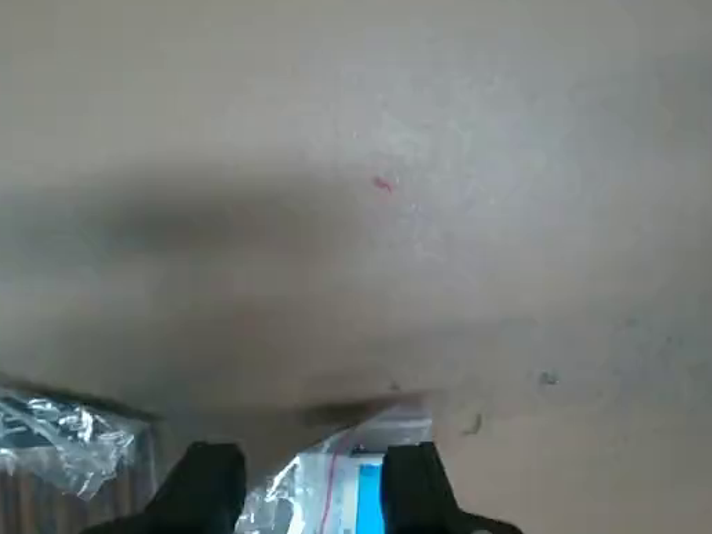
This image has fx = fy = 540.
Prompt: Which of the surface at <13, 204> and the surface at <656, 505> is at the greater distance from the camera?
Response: The surface at <656, 505>.

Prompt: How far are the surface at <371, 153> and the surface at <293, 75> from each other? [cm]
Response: 3.8 centimetres.

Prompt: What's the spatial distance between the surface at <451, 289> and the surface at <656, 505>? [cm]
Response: 13.3 centimetres.

